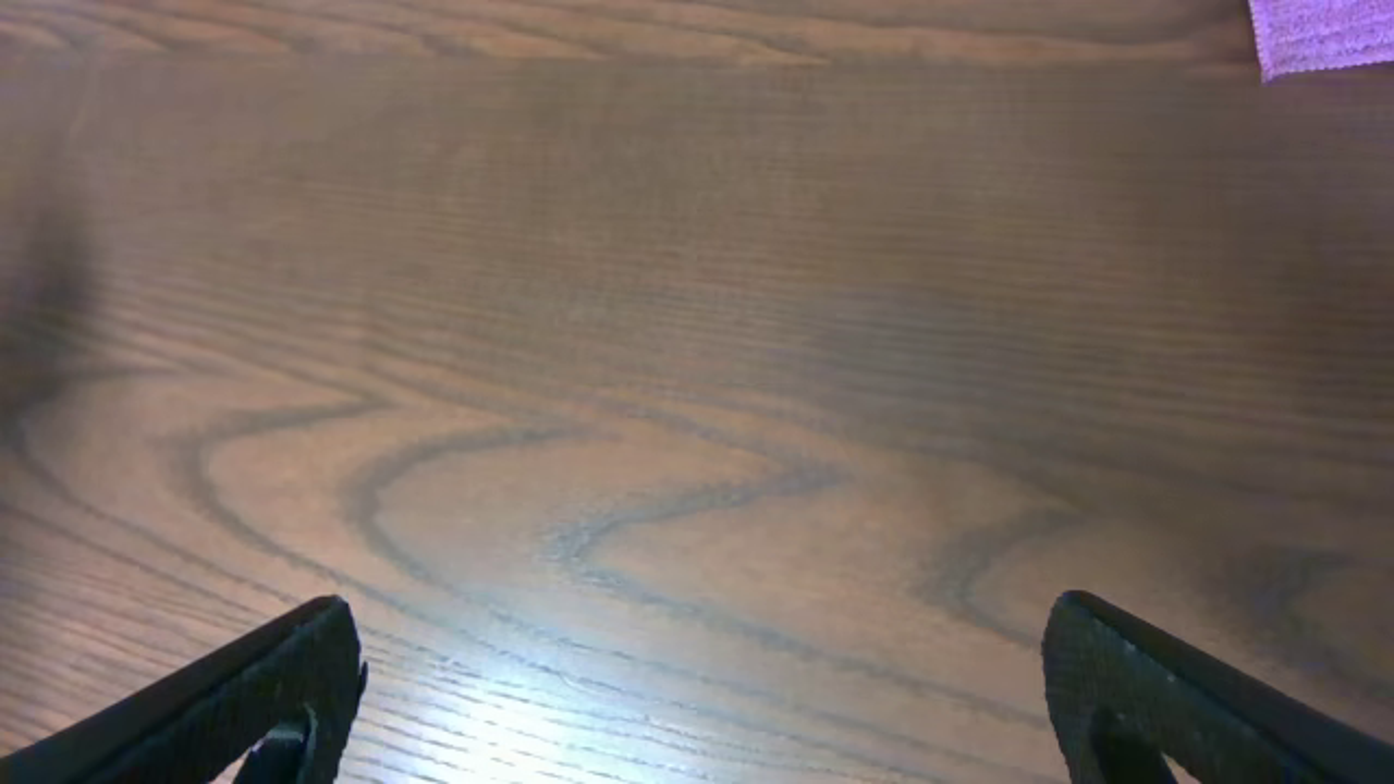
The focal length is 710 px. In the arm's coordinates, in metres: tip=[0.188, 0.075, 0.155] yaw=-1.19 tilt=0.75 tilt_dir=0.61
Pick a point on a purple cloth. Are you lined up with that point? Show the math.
Purple cloth: pixel (1329, 44)
Where the gripper would land if lowered straight down: (785, 621)
Offset right in the image ≈ 0.204 m
Offset up in the image ≈ 0.203 m
Image right, in the arm's axes = (cos(yaw), sin(yaw)) = (cos(-1.19), sin(-1.19)) = (0.372, -0.928)
Image up, in the arm's axes = (-sin(yaw), cos(yaw)) = (0.928, 0.372)
Move = offset right × image right + offset up × image up = 0.204 × (0.372, -0.928) + 0.203 × (0.928, 0.372) = (0.264, -0.114) m
Goal = tip + move = (0.188, 0.075) + (0.264, -0.114) = (0.452, -0.039) m
Length of the move = √(0.264² + (-0.114)²) = 0.288 m
Lined up (within 0.02 m)? 0.288 ≥ 0.02, so no
